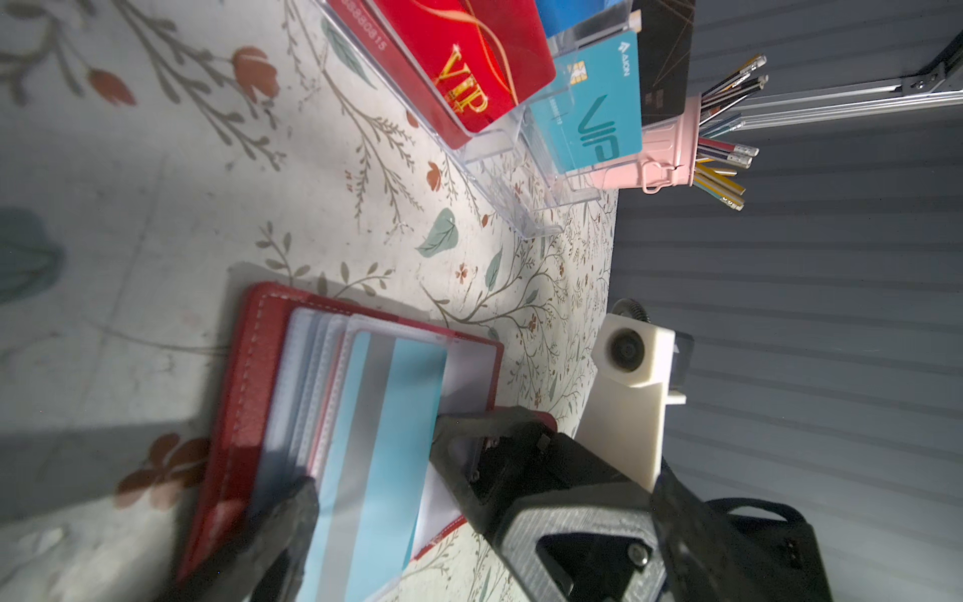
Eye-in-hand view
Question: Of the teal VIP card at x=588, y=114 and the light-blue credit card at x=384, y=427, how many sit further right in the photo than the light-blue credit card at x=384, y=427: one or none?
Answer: One.

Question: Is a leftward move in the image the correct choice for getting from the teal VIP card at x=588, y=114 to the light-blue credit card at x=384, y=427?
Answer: Yes.

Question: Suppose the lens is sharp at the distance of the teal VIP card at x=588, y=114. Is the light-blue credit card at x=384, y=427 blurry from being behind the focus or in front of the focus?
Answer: In front of the focus.

